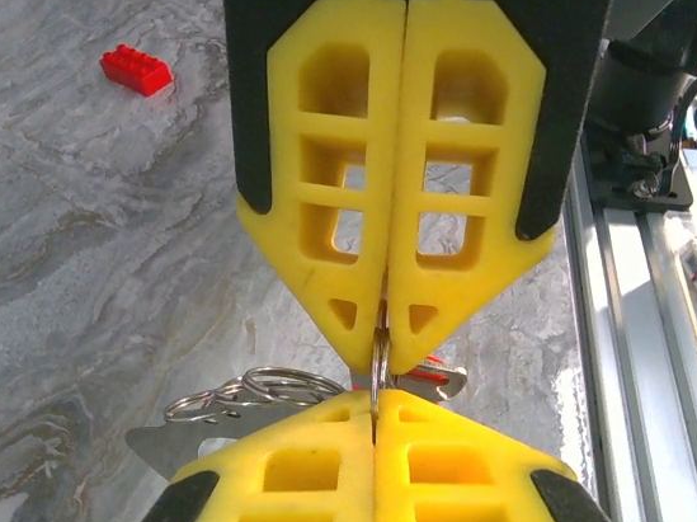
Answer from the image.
In the real world, how long is the red block?
a) 68 millimetres
b) 32 millimetres
c) 15 millimetres
Answer: a
To pick up the red block, how wide is it across?
a) 7 millimetres
b) 16 millimetres
c) 35 millimetres
Answer: c
Estimate the camera's range to the red block.
a) 1011 millimetres
b) 211 millimetres
c) 462 millimetres
Answer: c
